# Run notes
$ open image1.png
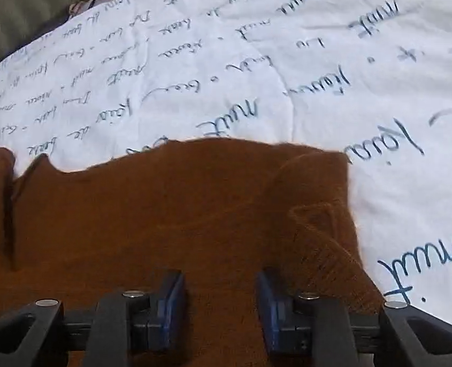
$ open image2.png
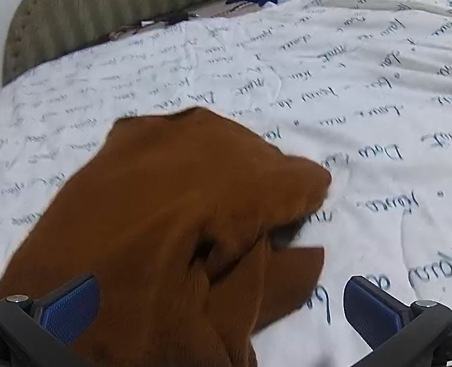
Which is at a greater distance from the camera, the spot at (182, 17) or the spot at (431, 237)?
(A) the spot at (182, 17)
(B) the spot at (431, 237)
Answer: (A) the spot at (182, 17)
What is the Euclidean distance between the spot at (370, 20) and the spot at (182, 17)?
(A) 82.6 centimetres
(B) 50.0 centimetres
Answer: (A) 82.6 centimetres
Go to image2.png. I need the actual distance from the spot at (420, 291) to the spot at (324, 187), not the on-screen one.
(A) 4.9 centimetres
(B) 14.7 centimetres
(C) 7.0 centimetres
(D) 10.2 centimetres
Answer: (D) 10.2 centimetres
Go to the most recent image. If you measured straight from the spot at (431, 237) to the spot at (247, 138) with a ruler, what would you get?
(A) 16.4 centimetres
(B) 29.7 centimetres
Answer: (A) 16.4 centimetres
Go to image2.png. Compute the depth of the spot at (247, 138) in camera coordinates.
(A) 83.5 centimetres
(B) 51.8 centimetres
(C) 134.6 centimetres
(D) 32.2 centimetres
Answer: (D) 32.2 centimetres
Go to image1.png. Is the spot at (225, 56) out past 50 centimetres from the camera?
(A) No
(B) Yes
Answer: (A) No
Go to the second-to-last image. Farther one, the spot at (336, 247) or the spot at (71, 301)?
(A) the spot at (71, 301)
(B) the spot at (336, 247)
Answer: (A) the spot at (71, 301)
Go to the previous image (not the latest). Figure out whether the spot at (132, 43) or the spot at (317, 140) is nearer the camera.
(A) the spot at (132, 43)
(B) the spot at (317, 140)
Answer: (B) the spot at (317, 140)
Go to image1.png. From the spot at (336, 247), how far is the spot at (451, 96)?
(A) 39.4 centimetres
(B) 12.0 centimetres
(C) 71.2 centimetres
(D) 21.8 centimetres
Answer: (B) 12.0 centimetres
